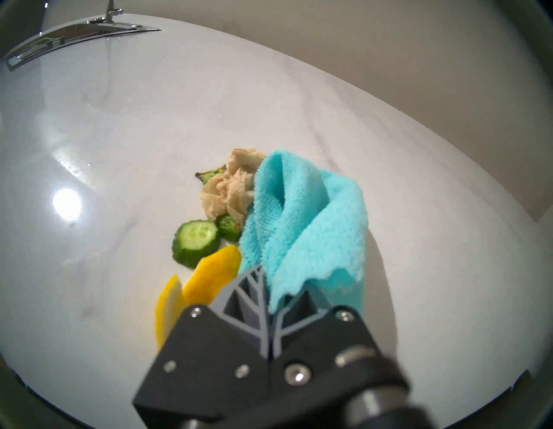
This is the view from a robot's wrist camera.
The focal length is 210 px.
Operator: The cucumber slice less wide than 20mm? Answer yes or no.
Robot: No.
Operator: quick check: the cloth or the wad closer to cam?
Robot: cloth
